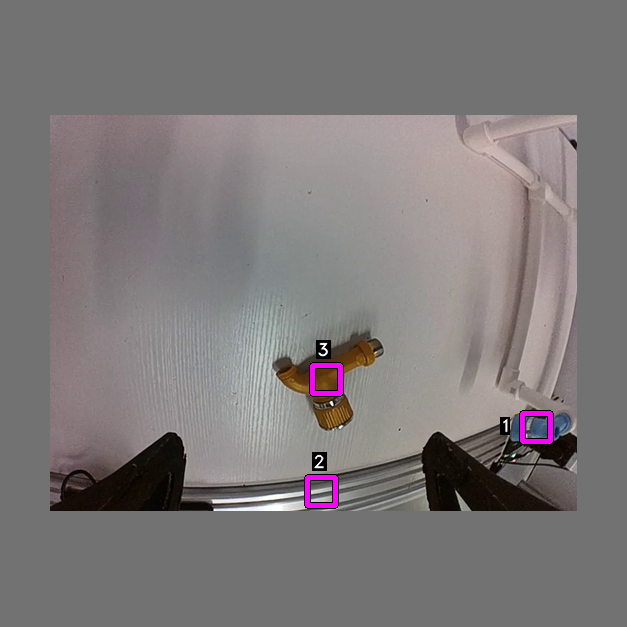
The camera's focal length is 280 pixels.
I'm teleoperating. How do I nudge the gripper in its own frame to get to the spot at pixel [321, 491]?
Go 2.0 cm to the right, 27.0 cm down and 12.2 cm forward.

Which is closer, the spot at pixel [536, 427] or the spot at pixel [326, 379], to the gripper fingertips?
The spot at pixel [326, 379] is nearest.

